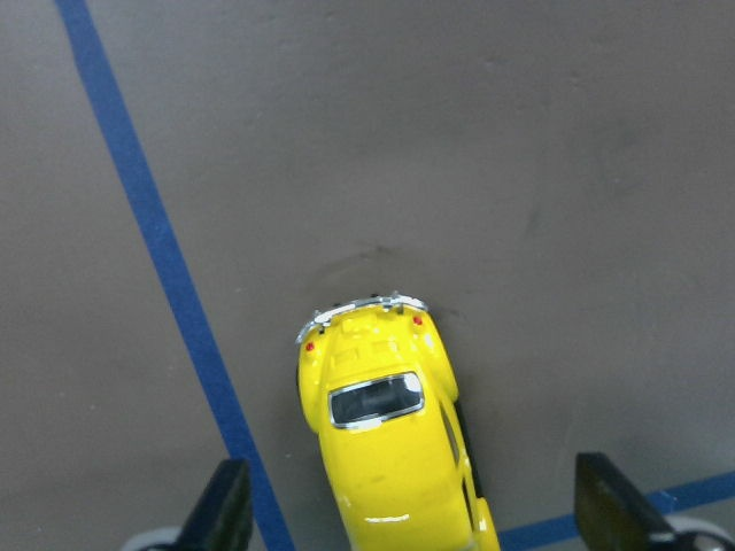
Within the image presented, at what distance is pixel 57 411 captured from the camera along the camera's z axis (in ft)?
0.608

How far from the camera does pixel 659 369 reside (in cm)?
17.3

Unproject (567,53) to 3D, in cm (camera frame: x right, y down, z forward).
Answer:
(5.7, -6.4, 15.5)

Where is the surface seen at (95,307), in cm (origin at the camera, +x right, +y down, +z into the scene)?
(-9.1, 1.0, 17.7)

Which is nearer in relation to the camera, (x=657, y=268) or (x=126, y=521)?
(x=657, y=268)

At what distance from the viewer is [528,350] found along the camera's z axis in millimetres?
174

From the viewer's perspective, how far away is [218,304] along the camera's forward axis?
0.175 metres

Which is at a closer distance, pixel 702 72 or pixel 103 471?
pixel 702 72

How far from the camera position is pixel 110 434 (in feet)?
0.611

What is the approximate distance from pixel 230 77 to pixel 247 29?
15mm

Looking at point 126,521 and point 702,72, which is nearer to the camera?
point 702,72

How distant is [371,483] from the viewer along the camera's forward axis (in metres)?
0.140

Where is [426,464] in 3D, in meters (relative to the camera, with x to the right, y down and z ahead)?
(0.015, 0.049, 0.139)

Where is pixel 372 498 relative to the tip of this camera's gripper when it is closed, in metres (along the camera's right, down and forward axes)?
(-0.011, 0.001, -0.020)

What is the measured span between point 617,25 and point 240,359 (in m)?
0.154

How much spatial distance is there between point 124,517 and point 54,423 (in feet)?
0.139

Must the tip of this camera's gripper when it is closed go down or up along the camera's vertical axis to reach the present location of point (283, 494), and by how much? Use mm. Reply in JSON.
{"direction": "down", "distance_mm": 20}

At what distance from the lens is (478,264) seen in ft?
0.552

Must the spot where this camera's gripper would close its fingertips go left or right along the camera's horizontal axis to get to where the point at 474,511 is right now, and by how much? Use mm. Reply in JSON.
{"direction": "right", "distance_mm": 18}

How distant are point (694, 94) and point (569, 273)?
63mm

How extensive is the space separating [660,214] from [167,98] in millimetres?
154

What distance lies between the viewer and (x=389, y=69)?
0.158 meters

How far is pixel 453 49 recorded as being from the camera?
15.6cm

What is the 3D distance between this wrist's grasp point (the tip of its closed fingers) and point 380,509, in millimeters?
22

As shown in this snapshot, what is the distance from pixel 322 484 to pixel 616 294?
4.63 inches
